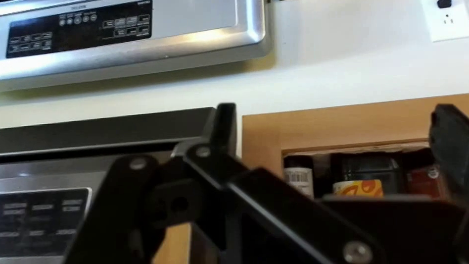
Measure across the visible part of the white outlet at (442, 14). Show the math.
Real span ≈ 8.0 cm
Opposite edges: (426, 19), (466, 9)
Span in the image = √((466 − 426)² + (19 − 9)²) = 41 px
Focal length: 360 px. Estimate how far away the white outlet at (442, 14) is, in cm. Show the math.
Distance = focal length × real span ÷ span in the image = 360 × 8.0 ÷ 41 = 70.2 cm
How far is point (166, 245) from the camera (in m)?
0.259
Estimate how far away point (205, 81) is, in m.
0.779
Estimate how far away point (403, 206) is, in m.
0.094
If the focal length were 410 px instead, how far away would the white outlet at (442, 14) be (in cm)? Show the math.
Distance = focal length × real span ÷ span in the image = 410 × 8.0 ÷ 41 = 80.0 cm
